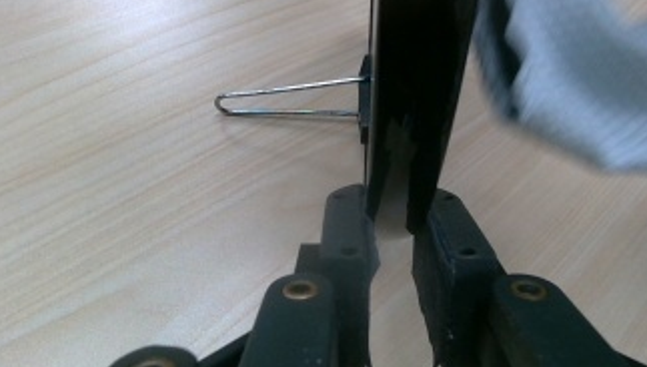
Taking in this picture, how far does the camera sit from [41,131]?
7.81 inches

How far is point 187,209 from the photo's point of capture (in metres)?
0.19

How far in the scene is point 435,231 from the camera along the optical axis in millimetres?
84

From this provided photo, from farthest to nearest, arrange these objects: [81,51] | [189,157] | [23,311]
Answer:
1. [81,51]
2. [189,157]
3. [23,311]

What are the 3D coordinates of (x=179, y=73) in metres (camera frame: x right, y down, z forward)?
(-0.072, -0.056, 0.225)

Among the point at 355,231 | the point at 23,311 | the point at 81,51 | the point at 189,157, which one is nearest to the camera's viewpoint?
the point at 355,231

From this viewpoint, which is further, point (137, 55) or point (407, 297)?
point (137, 55)

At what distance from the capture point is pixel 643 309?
0.637 ft

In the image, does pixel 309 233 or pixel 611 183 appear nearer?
pixel 309 233

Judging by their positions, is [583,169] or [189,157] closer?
[189,157]

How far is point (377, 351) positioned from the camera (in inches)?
6.68

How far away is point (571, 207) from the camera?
8.57 inches

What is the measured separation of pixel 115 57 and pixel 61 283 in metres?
0.12

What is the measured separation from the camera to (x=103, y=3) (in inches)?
9.50

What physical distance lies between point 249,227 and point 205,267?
0.97 inches

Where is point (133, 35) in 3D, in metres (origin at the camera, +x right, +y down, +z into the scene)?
(-0.099, -0.077, 0.233)

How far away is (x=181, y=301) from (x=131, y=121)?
3.54 inches

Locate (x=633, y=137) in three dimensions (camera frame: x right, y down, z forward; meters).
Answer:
(0.083, -0.012, 0.112)

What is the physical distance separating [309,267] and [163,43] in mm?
192

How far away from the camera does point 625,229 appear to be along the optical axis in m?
0.22

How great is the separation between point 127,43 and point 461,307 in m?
0.22

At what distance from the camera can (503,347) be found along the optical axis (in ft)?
0.22

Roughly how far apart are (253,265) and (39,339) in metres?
0.08
